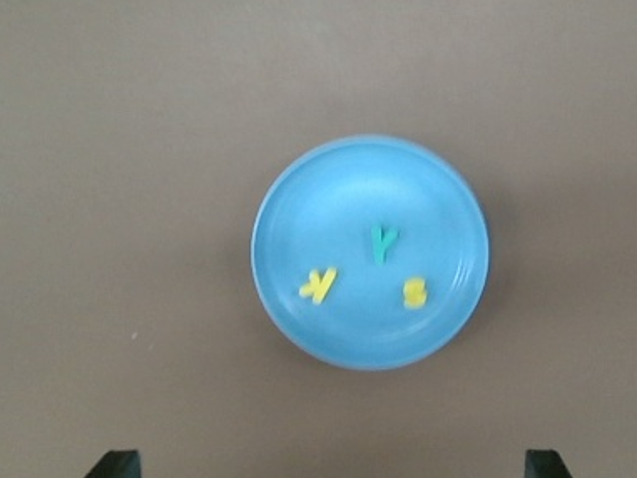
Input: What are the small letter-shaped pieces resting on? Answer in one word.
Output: Plate
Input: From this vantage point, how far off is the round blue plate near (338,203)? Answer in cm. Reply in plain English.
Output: 55.4 centimetres, roughly.
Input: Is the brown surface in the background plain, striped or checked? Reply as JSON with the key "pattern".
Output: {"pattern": "plain"}
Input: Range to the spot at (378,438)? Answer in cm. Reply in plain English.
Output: About 60.0 centimetres from the camera.
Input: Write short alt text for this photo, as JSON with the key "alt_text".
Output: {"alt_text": "Top-down view of a round blue plate holding one green and two yellow letter-shaped pieces on a plain brown surface."}
